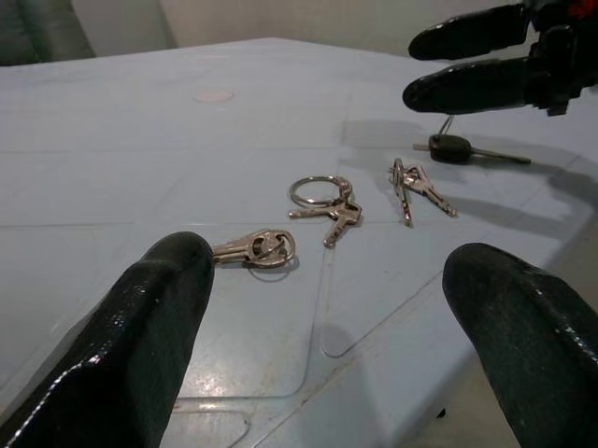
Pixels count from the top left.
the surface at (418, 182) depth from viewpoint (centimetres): 27
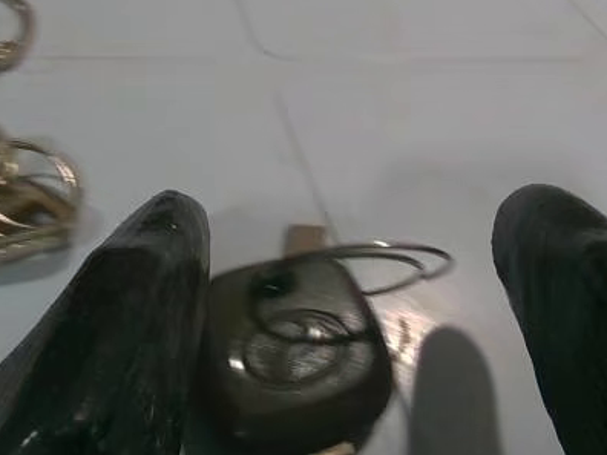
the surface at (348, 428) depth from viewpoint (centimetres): 10
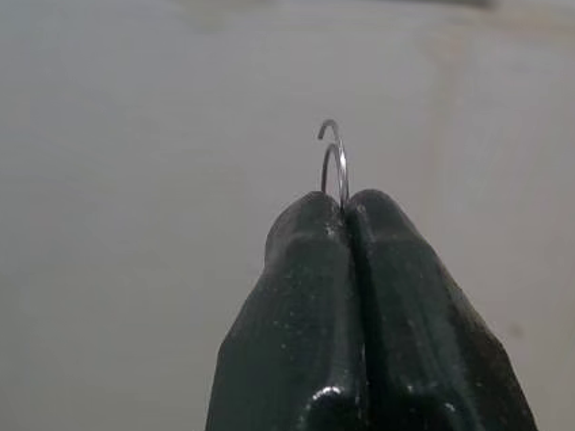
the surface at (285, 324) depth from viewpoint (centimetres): 6
